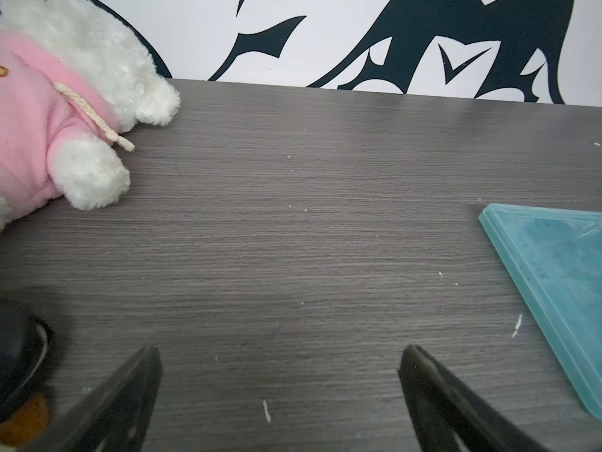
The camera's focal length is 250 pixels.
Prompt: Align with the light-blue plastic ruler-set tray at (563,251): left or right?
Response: Right, as far as I can tell.

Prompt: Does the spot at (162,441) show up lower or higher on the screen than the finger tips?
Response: In the photo, the spot at (162,441) appears lower than the finger tips.

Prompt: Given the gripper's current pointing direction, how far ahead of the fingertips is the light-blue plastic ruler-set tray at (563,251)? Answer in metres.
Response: Close to 0.128 metres.

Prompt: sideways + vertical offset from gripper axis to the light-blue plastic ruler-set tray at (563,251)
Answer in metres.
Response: You'd move 0.263 metres to the right and 0.040 metres down.

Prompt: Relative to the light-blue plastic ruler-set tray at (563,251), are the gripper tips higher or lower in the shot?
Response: The gripper tips are lower in the shot.

